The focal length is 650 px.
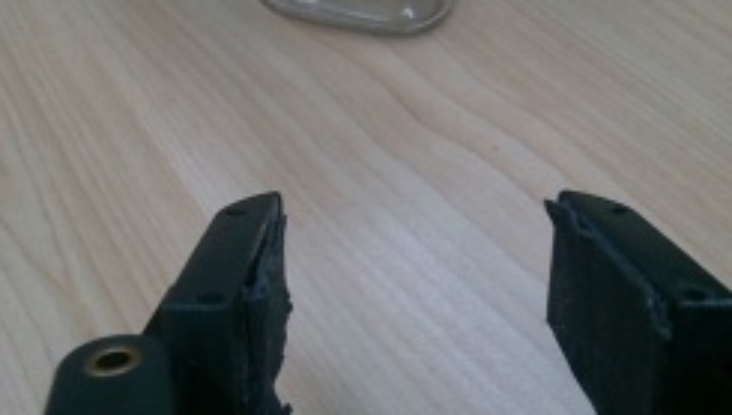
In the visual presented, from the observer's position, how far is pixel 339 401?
0.488ft

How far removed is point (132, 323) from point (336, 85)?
0.310 feet

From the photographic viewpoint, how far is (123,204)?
0.175 m

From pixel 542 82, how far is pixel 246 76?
9.5cm

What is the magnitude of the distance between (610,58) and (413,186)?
90mm

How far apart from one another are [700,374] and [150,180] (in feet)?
0.483

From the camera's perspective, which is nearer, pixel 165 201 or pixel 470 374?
pixel 470 374

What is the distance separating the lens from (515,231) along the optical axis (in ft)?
0.583

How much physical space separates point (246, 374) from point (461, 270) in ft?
0.338

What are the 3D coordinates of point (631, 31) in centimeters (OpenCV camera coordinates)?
(9.4, -6.2, 22.8)

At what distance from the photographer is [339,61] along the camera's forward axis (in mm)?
211

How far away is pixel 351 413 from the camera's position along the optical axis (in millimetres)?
148

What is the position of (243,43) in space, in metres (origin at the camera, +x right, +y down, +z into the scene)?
(-0.040, -0.054, 0.212)

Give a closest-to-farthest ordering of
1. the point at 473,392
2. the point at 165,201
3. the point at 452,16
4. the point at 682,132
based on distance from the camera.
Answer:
the point at 473,392
the point at 165,201
the point at 682,132
the point at 452,16

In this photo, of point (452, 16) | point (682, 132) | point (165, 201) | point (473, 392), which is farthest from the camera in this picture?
point (452, 16)

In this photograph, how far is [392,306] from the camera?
0.163m

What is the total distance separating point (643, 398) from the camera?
0.242 ft

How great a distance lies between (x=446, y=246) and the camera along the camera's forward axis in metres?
0.174

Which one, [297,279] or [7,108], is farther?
[7,108]

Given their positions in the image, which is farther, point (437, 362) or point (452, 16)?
point (452, 16)

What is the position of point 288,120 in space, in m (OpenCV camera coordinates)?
(-0.023, -0.026, 0.195)

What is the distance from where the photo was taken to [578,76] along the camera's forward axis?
21.4 cm

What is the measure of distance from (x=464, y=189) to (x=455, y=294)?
0.033 m
